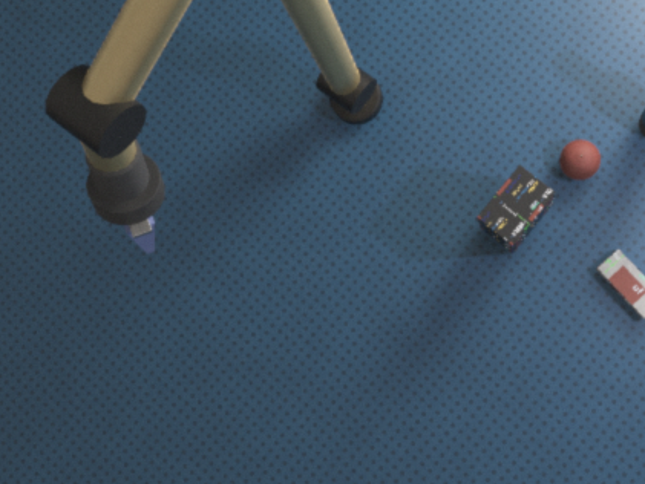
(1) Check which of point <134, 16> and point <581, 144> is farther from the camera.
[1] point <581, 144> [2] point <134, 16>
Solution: 1
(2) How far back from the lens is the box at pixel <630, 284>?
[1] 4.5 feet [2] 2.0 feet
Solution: 1
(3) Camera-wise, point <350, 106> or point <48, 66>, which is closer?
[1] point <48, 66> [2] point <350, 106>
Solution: 2
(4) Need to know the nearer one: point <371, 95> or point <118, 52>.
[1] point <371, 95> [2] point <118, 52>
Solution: 2
